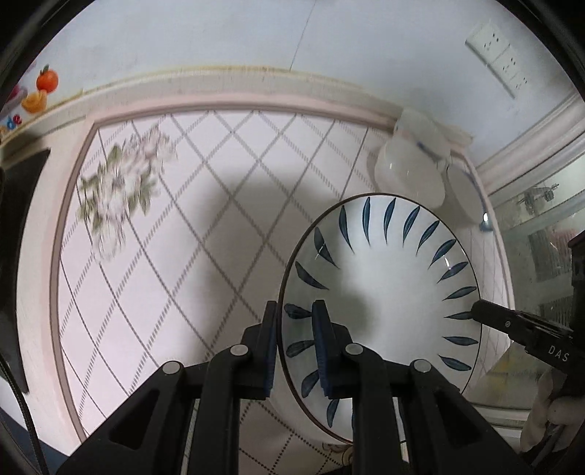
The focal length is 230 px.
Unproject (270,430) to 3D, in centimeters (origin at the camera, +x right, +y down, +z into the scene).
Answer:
(-2.7, 20.6, 18.7)

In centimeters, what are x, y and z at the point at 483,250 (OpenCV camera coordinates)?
(42.7, 0.8, 37.4)

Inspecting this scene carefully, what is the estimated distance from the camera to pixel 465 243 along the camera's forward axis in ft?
1.169

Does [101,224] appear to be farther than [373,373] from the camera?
Yes

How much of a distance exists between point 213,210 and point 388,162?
24.5 centimetres

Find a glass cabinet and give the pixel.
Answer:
[541, 234]

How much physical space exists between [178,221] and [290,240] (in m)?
0.133

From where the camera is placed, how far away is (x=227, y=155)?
273 mm

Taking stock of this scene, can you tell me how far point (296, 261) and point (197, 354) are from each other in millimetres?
160

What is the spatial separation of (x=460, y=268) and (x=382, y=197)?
0.098m

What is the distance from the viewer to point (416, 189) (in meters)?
0.281

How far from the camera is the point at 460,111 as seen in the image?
0.366 m

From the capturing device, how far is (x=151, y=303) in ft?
0.649

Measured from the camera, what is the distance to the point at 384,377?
5.8 centimetres

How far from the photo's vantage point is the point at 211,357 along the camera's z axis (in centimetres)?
20.0

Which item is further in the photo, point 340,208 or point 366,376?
point 340,208

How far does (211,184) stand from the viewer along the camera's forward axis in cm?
25.6

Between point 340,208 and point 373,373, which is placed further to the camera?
point 340,208

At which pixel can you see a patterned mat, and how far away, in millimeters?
[204,205], 246 millimeters
